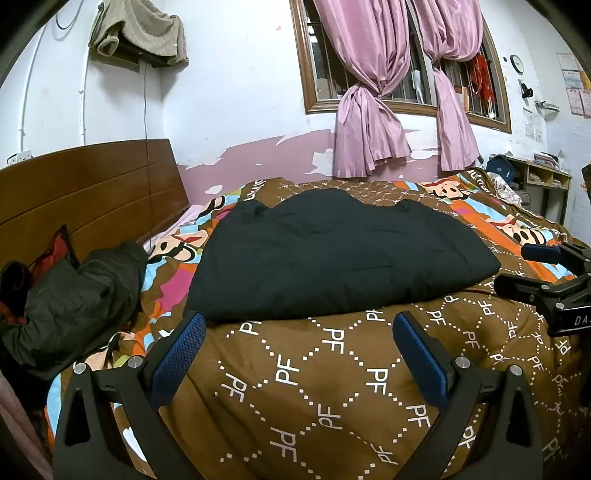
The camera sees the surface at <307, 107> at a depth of 113 cm.
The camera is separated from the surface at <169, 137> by 117 cm.
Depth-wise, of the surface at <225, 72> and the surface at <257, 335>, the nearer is the surface at <257, 335>.
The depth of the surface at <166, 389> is 6 cm.
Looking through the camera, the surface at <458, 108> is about 101 cm away.
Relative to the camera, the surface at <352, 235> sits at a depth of 29 cm.
